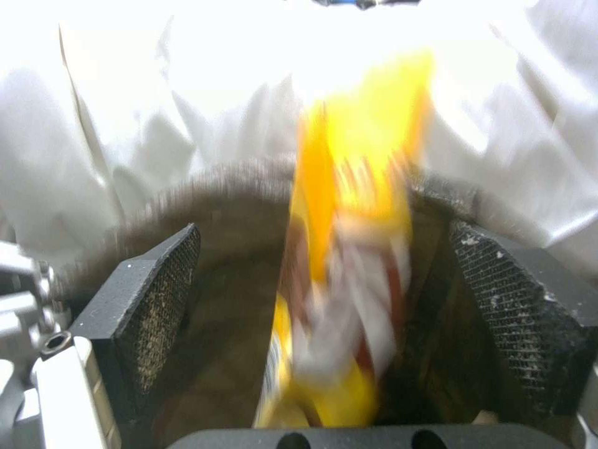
Operator: Give a pixel on the white bedding, and its distance along the optical axis in mm. Answer in JSON.
Robot: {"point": [187, 75], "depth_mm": 307}
Operator: Next, the distance between point x=190, y=19 and point x=181, y=75. Use mm. Answer in JSON.
Robot: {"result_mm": 50}
Operator: Could you estimate how far point x=162, y=51 is from the camera (mm)? Answer in JSON.
Robot: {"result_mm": 315}
